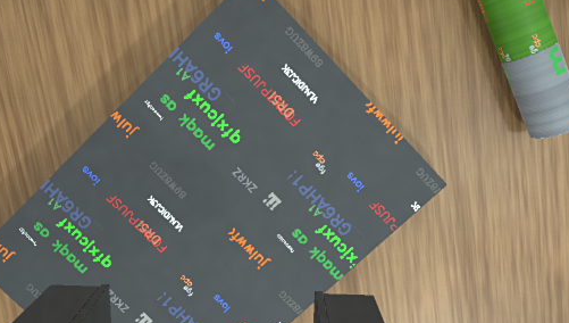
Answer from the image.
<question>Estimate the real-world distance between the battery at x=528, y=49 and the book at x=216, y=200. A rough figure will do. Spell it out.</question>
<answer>one hundred thirty-nine millimetres</answer>
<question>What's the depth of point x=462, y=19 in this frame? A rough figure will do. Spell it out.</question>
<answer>one hundred ninety-seven millimetres</answer>
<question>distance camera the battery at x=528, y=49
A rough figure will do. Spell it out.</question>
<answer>one hundred eighty millimetres</answer>
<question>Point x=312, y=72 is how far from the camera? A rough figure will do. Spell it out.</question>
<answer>one hundred ninety millimetres</answer>
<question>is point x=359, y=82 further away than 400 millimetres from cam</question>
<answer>no</answer>
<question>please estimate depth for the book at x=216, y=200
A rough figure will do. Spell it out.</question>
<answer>one hundred ninety-eight millimetres</answer>
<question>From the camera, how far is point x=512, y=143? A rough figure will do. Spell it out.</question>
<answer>two hundred seven millimetres</answer>
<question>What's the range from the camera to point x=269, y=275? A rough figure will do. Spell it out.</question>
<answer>two hundred four millimetres</answer>
